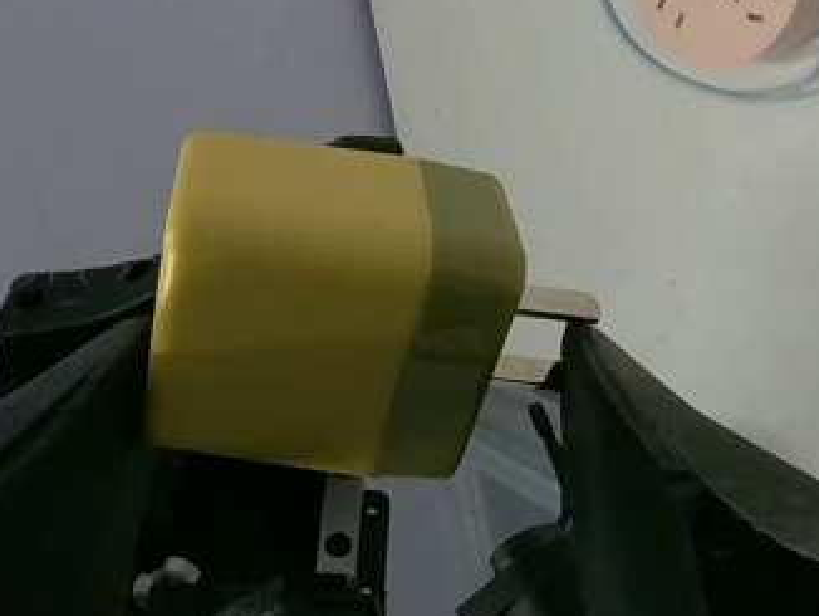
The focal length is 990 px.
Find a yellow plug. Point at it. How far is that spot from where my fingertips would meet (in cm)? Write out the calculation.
Where the fingertips would meet: at (358, 346), depth ≈ 14.9 cm
Yellow plug: at (337, 292), depth ≈ 12.2 cm
Ahead = object depth − fingertip depth = 12.2 − 14.9 = -2.7 cm
Right of the fingertips ≈ -0.2 cm
Down from the fingertips ≈ -1.0 cm
Distance = √(ahead² + right² + down²) = √((-2.7)² + (-0.2)² + (-1.0)²) = 2.9 cm
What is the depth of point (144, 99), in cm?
65.4
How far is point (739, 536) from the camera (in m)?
0.073
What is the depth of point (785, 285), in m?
0.448
